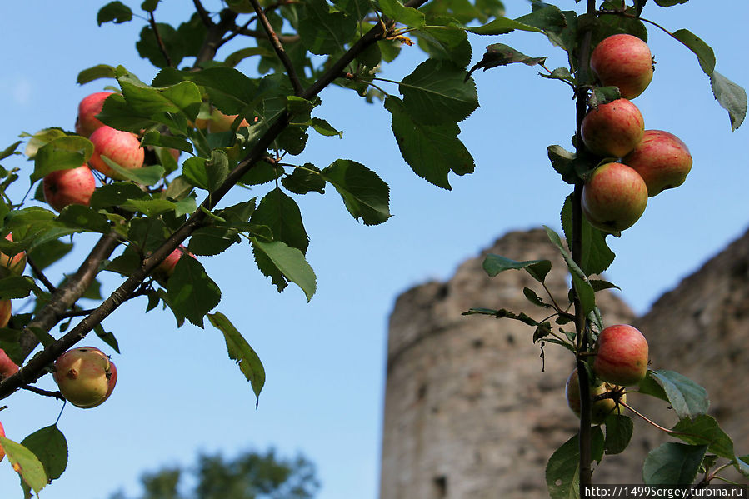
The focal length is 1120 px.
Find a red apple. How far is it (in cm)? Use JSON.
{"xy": [614, 197], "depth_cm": 87.6}
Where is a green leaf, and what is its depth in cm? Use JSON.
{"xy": [241, 352], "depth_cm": 102.7}
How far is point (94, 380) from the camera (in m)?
0.987
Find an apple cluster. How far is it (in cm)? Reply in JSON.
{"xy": [626, 141], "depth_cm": 90.9}
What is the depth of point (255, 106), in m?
0.950
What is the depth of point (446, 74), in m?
0.955
